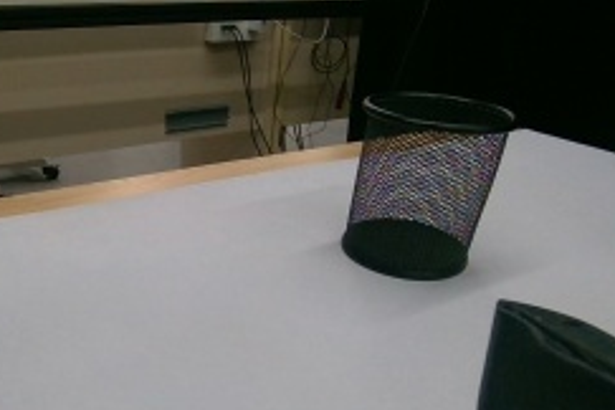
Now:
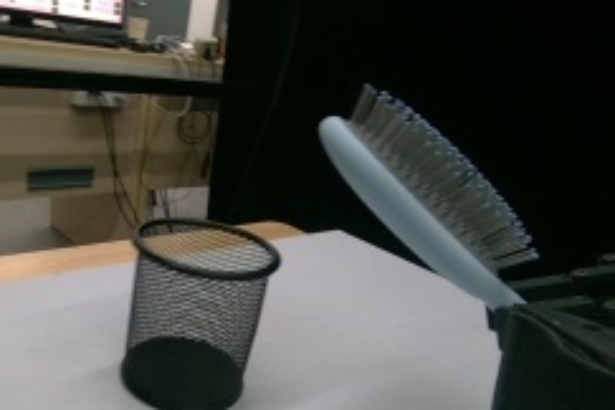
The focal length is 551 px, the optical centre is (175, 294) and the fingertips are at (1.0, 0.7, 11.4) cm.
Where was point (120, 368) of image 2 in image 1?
[341, 244]
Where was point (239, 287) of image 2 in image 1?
[483, 143]
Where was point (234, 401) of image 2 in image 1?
[461, 270]
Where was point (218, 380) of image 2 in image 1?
[447, 251]
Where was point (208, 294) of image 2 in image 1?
[432, 170]
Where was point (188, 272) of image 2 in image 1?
[425, 128]
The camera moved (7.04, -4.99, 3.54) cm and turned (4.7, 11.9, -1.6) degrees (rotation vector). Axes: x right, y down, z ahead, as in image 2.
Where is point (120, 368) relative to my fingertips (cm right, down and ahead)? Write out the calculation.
Match in image 1: (341, 244)
Lens distortion: small
Corrected for the turn = (341, 244) rotated by (-4.7, -11.9, 1.6) degrees = (222, 293)
Disparity in x = 222 − 120 = 102 px
Pixels from centre = 222 − 175 = 47 px
Depth = (focal length × move right − pixels from centre × move ahead) / disparity = (551 × 7.04 − 47 × 3.54) / 102 = (3879.04 − 166.38) / 102 = 3712.66 / 102 = 36.4 cm
Right of the camera = (x − centre x) × depth / focal length = (120 − 175) × 36.4 / 551 = -3.6 cm
Down from the camera = (y − centre y) × depth / focal length = (368 − 294) × 36.4 / 551 = 4.9 cm
Offset = (right, down, depth) − fingertips = (-3.6, 4.9, 36.4) − (1.0, 0.7, 11.4) = (-4.6, 4.2, 25.0) cm
Between the fingers? no
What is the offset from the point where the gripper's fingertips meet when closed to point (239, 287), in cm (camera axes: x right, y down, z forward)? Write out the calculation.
Match in image 1: (483, 143)
Lens distortion: small
Corrected for the turn = (483, 143) rotated by (-4.7, -11.9, 1.6) degrees = (346, 208)
Disparity in x = 346 − 239 = 107 px
Pixels from centre = 346 − 175 = 171 px
Depth = (focal length × move right − pixels from centre × move ahead) / disparity = (551 × 7.04 − 171 × 3.54) / 107 = (3879.04 − 605.34) / 107 = 3273.7 / 107 = 30.6 cm
Right of the camera = (x − centre x) × depth / focal length = (239 − 175) × 30.6 / 551 = 3.6 cm
Down from the camera = (y − centre y) × depth / focal length = (287 − 294) × 30.6 / 551 = -0.4 cm
Offset = (right, down, depth) − fingertips = (3.6, -0.4, 30.6) − (1.0, 0.7, 11.4) = (2.6, -1.1, 19.2) cm
Between the fingers? no
